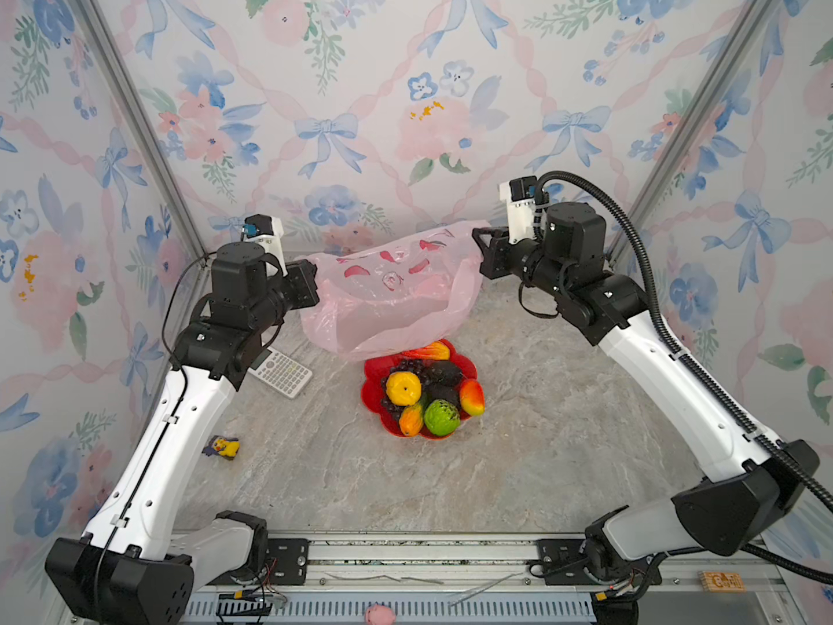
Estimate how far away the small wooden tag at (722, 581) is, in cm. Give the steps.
Actual size ≈ 6.9 cm
Edge pixels: (700, 581), (743, 581)
Apparent size = 743 - 700 = 43 px
Focal length ≈ 430 px
Distance = focal length · actual size / apparent size = 430 · 6.9 / 43 = 69.0 cm
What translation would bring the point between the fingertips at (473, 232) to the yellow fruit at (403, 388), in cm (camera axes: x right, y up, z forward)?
-11.2, -29.1, 13.5
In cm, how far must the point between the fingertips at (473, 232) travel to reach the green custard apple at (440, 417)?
35.6
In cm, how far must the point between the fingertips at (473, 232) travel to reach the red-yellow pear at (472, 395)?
34.3
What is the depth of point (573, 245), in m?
0.532
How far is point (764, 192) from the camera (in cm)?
80.3
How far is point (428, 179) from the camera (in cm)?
109.9
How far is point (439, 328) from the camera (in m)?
0.786
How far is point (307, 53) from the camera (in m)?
0.875
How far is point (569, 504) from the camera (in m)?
0.824
